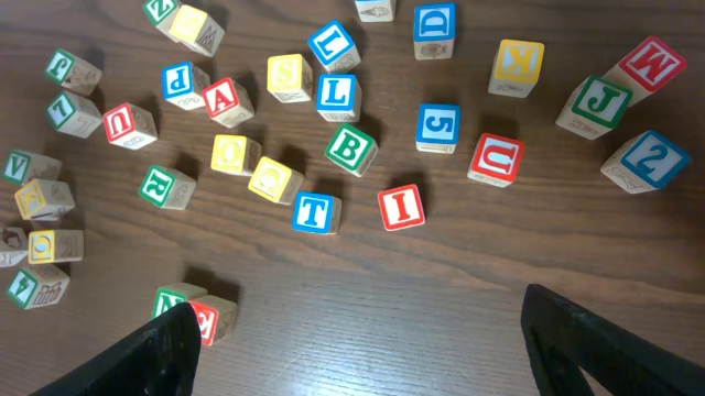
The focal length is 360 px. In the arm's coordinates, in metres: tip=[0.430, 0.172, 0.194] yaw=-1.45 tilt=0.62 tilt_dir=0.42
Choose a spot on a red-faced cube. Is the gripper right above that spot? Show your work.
Red-faced cube: at (400, 199)
Spot straight below the gripper: (401, 279)
Error right in the picture ≈ 0.002 m
Error up in the picture ≈ 0.060 m
Picture right, in the arm's axes = (cos(yaw), sin(yaw)) = (cos(-1.45), sin(-1.45)) = (0.121, -0.993)
Picture up, in the arm's axes = (-sin(yaw), cos(yaw)) = (0.993, 0.121)
Move = error right * picture right + error up * picture up = 0.002 * (0.121, -0.993) + 0.060 * (0.993, 0.121) = (0.060, 0.005) m
Target = tip + move = (0.430, 0.172) + (0.060, 0.005) = (0.490, 0.177) m
Distance to move = sqrt(0.060^2 + 0.005^2) = 0.060 m
Lined up (within 0.02 m)? 0.060 >= 0.02, so no
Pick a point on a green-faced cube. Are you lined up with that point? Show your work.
Green-faced cube: at (350, 152)
Spot straight below the gripper: (401, 279)
Error right in the picture ≈ -0.034 m
Error up in the picture ≈ 0.098 m
Picture right, in the arm's axes = (cos(yaw), sin(yaw)) = (cos(-1.45), sin(-1.45)) = (0.121, -0.993)
Picture up, in the arm's axes = (-sin(yaw), cos(yaw)) = (0.993, 0.121)
Move = error right * picture right + error up * picture up = -0.034 * (0.121, -0.993) + 0.098 * (0.993, 0.121) = (0.093, 0.046) m
Target = tip + move = (0.430, 0.172) + (0.093, 0.046) = (0.523, 0.218) m
Distance to move = sqrt(0.093^2 + 0.046^2) = 0.104 m
Lined up (within 0.02 m)? 0.104 >= 0.02, so no
